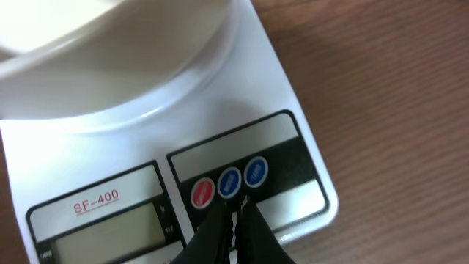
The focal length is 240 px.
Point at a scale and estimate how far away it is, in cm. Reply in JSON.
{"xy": [118, 183], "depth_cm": 11.8}
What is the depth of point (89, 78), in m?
0.07
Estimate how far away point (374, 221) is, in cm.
12.9
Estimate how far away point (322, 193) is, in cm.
11.9
